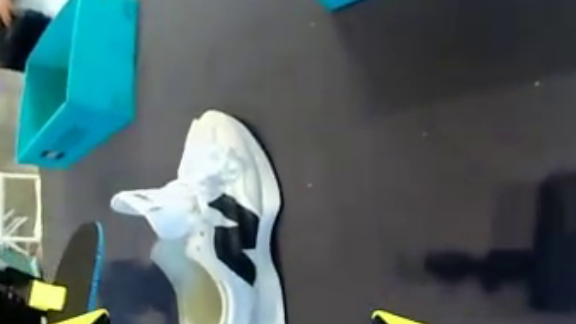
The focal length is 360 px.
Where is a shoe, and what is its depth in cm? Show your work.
Location: (212, 219)
Edges: (155, 263), (278, 211)
Size in pixels = sqrt((278 - 155)^2 + (263 - 211)^2) = 134 px
Real size ≈ 14.6 cm
Depth = focal length * real size / size in pixels = 360 * 14.6 / 134 = 39.2 cm
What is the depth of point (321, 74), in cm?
38.3
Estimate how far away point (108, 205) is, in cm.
67.6
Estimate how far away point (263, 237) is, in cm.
39.7
